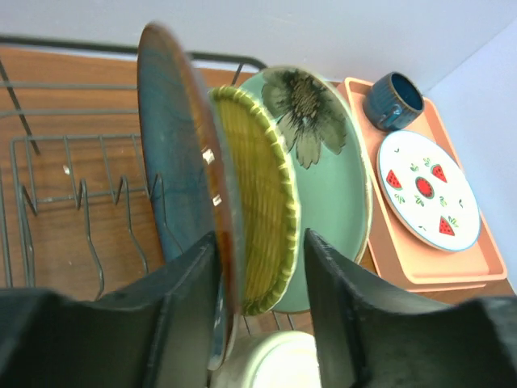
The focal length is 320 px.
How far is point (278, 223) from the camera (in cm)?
20.1
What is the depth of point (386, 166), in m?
0.476
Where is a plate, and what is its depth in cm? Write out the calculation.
Pixel: (426, 187)
Edges: (391, 134), (465, 249)
Apparent size = √((465 − 391)² + (249 − 134)²) = 137 px
Physical size ≈ 20.4 cm
Distance from the camera = focal length × physical size / apparent size = 320 × 20.4 / 137 = 47.6 cm
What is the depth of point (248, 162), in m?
0.228
